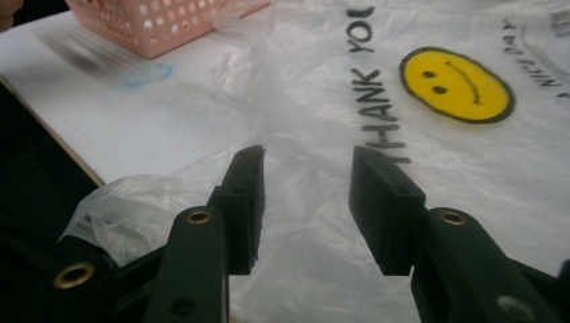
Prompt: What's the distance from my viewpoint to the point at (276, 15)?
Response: approx. 396 mm

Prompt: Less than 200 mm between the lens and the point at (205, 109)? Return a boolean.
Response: false

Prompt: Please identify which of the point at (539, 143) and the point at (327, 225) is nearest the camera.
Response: the point at (327, 225)

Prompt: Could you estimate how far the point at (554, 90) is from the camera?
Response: approx. 240 mm

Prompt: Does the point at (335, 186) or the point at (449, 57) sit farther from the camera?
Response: the point at (449, 57)

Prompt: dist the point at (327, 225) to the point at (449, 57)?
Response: approx. 234 mm

